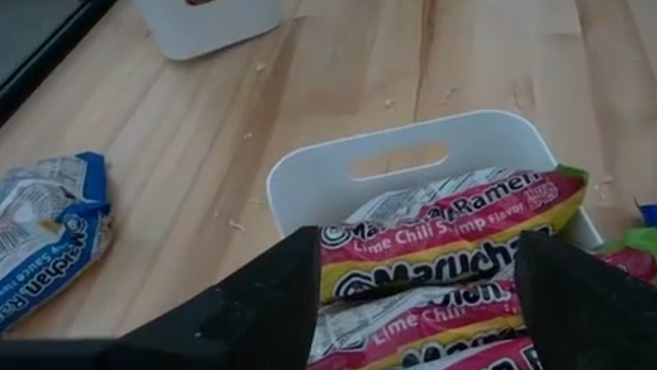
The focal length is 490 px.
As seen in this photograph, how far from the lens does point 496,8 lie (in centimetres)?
45.4

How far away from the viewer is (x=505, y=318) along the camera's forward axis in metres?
0.161

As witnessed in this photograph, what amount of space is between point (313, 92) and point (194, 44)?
14.4cm

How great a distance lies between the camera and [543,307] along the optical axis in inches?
3.46

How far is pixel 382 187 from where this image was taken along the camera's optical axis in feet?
0.910

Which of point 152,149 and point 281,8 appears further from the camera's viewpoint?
point 281,8

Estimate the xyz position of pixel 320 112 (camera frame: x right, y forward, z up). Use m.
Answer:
(-0.005, 0.407, 0.061)

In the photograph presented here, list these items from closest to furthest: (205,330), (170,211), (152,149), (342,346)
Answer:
(205,330) < (342,346) < (170,211) < (152,149)

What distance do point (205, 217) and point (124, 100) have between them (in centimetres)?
18.9

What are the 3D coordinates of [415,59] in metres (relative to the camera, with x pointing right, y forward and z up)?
(0.079, 0.428, 0.113)

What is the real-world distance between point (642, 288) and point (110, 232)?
34.4 centimetres

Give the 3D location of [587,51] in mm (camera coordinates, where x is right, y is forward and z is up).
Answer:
(220, 388, 113)

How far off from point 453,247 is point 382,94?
0.230 meters

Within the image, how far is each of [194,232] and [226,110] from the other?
0.422ft

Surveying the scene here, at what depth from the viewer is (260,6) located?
1.585 feet

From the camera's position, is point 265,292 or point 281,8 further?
point 281,8

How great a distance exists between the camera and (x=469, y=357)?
0.506 feet

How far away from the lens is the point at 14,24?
2678 millimetres

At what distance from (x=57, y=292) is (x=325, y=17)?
342mm

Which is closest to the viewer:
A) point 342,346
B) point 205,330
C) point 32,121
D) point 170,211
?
point 205,330

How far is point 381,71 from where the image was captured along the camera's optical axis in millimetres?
426

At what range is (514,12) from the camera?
44.5 centimetres

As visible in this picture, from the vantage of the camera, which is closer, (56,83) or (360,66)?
(360,66)
